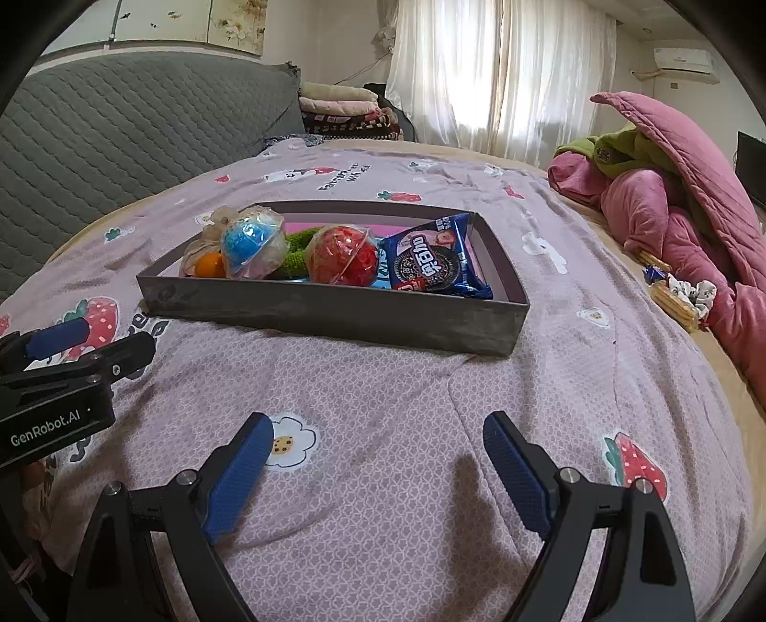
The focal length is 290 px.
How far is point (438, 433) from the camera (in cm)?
13.6
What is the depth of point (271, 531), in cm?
9.6
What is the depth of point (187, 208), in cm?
41.9
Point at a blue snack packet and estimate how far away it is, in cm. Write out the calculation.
Location: (426, 258)
Edge pixels: (389, 278), (470, 257)
Size in the image = sqrt((470 - 389)^2 + (278 - 257)^2) = 84 px
True size ≈ 5.1 cm
Depth = focal length * true size / size in the image = 290 * 5.1 / 84 = 17.6 cm
